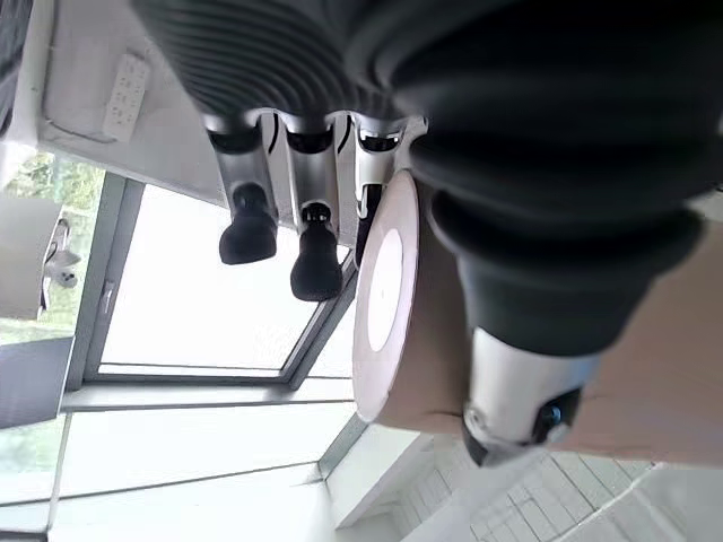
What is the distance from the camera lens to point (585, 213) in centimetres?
5.2

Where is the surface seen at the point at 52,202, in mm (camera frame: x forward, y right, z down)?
(942, -841, -236)

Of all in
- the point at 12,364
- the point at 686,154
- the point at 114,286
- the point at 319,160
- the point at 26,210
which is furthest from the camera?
the point at 114,286

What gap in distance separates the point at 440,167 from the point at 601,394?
0.262 ft

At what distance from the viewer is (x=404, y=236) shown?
0.093m

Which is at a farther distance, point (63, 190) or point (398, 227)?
point (63, 190)

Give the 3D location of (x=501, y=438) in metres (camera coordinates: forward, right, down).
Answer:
(0.085, 0.032, 0.036)

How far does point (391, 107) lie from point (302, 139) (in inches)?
1.50

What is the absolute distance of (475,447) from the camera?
92 mm

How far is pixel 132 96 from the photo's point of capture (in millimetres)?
919

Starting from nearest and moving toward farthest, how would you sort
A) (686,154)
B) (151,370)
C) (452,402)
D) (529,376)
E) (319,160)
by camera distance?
(686,154), (529,376), (452,402), (319,160), (151,370)

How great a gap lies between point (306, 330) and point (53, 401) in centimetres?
148.4

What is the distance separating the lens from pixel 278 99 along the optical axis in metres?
0.084

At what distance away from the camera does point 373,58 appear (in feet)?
0.198

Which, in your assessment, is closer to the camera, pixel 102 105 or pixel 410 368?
pixel 410 368

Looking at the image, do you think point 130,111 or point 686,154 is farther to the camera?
point 130,111

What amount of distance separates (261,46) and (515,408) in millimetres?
91

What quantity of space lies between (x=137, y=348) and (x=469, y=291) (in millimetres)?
2296

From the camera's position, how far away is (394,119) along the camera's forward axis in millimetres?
101

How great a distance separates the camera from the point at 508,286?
0.061 meters

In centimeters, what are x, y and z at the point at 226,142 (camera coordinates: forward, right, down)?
(10.9, -4.3, -4.5)

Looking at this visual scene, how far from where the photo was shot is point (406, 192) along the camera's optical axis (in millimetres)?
96

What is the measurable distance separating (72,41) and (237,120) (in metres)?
1.126
